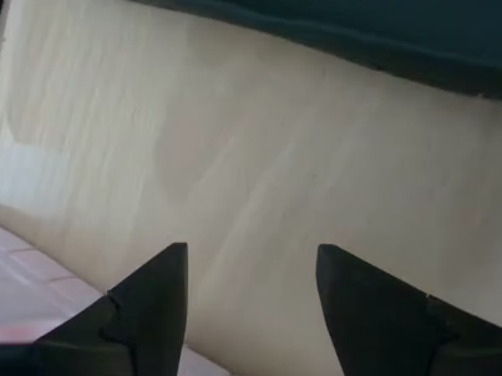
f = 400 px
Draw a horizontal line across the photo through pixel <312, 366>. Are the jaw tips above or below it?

The jaw tips appear above pixel <312, 366> in the photo.

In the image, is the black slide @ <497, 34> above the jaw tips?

Yes.

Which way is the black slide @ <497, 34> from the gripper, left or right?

The black slide @ <497, 34>? right.

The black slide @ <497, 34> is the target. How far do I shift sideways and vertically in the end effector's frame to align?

Go 7.4 centimeters right and 6.0 centimeters up.

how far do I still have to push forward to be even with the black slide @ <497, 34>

Around 3.5 centimeters forward.

